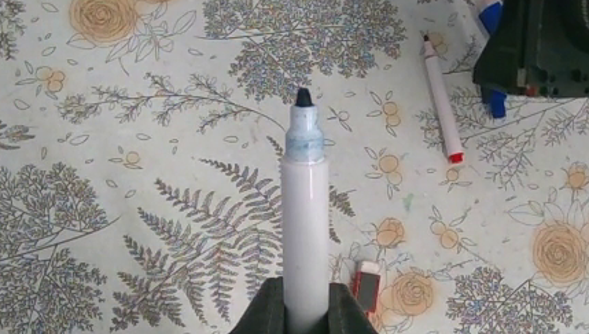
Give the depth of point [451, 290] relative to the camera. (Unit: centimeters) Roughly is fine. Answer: The camera is 36 cm from point [451, 290].
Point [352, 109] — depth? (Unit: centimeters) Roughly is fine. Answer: 38 cm, roughly.
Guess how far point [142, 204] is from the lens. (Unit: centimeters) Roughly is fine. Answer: About 35 cm from the camera.
